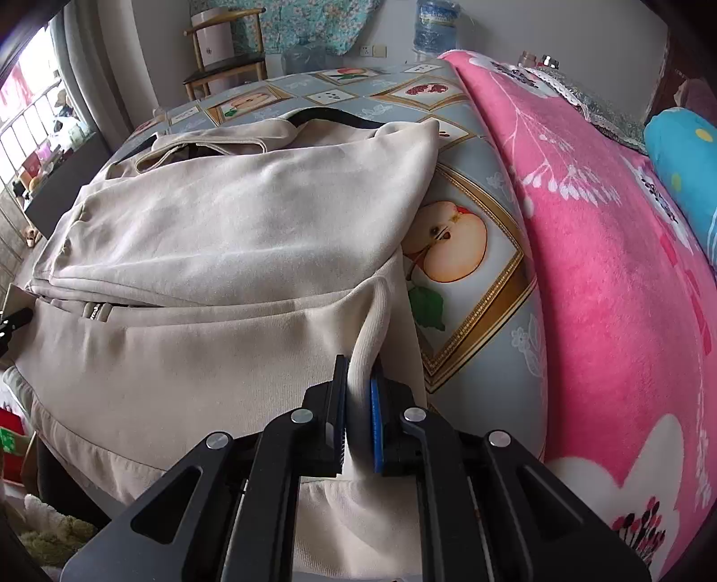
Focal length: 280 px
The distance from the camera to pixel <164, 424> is 4.9 inches.
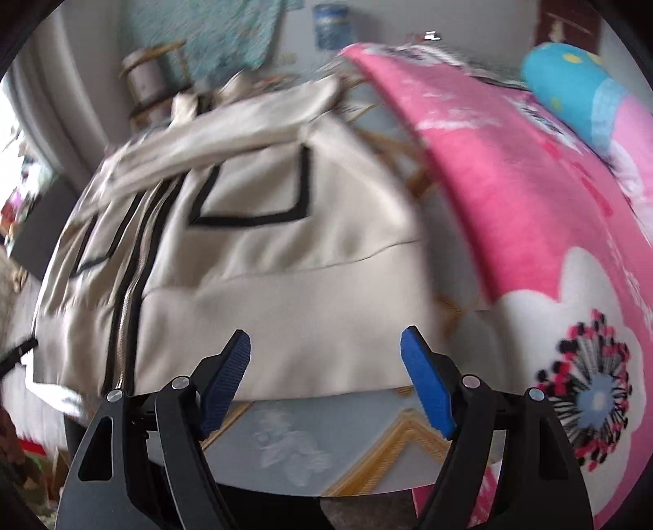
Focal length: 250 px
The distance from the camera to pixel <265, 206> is 8.5 inches.
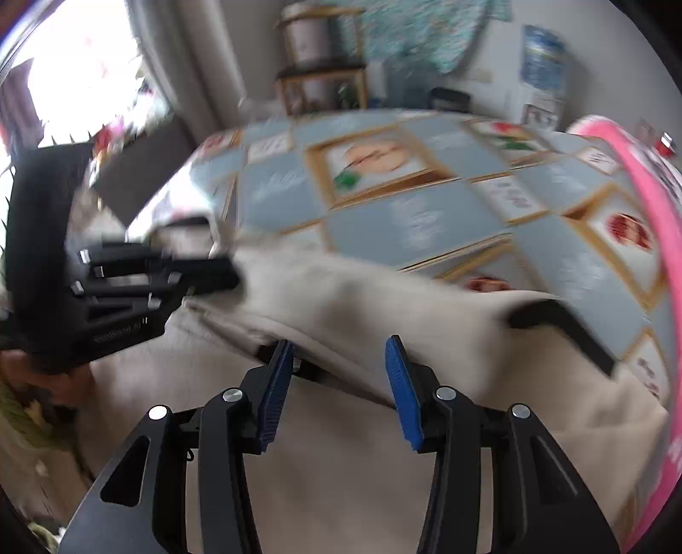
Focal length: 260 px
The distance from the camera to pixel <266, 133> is 13.7 inches.
